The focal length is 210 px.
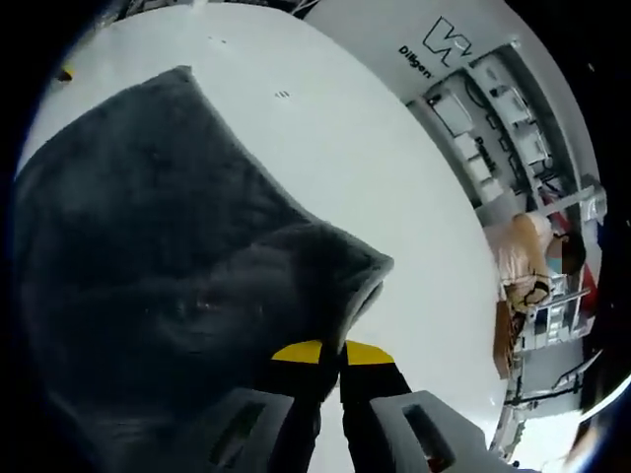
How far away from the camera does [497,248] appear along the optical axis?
0.780 m

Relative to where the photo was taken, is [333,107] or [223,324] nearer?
[223,324]

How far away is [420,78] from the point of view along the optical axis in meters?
1.529

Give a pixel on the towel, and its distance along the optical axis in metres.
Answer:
[148, 246], 0.098 metres

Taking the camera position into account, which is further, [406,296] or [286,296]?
[406,296]

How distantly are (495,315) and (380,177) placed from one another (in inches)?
29.68

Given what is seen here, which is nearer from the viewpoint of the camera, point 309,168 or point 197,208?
point 197,208

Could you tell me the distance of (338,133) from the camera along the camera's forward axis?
27.4 cm

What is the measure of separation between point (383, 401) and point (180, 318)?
4.75 inches

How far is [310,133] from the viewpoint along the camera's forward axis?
237 millimetres

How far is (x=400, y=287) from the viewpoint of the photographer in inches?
9.78

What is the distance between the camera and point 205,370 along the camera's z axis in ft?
0.324

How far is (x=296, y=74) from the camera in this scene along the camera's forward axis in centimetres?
27.4

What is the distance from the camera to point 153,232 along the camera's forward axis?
101mm

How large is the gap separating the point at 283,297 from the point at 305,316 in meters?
0.020

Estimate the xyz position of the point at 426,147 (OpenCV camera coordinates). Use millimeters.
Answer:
(307, -305, 545)

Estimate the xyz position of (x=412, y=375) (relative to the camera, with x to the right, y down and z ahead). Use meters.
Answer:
(0.112, 0.172, 0.218)

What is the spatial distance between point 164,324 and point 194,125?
0.165 metres
